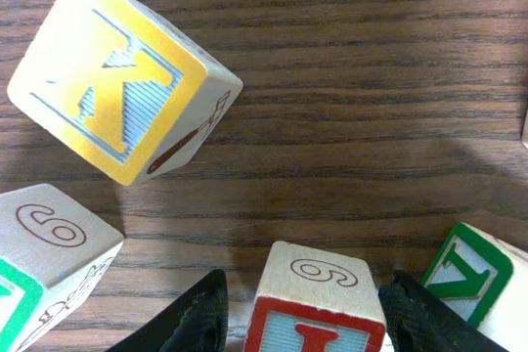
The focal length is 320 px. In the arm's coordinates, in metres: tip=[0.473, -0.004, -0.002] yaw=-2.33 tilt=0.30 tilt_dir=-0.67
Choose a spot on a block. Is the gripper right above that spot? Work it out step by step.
Block: at (55, 245)
Where the gripper would land: (301, 288)
Error right in the picture ≈ -0.062 m
Error up in the picture ≈ 0.019 m
Picture right, in the arm's axes = (cos(yaw), sin(yaw)) = (cos(-2.33), sin(-2.33)) = (-0.688, -0.725)
Picture up, in the arm's axes = (-sin(yaw), cos(yaw)) = (0.725, -0.688)
Move = error right × picture right + error up × picture up = -0.062 × (-0.688, -0.725) + 0.019 × (0.725, -0.688) = (0.056, 0.032) m
Target = tip + move = (0.473, -0.004) + (0.056, 0.032) = (0.529, 0.028) m
Length of the move = √(0.056² + 0.032²) = 0.064 m
Lined up (within 0.02 m)? 0.064 ≥ 0.02, so no
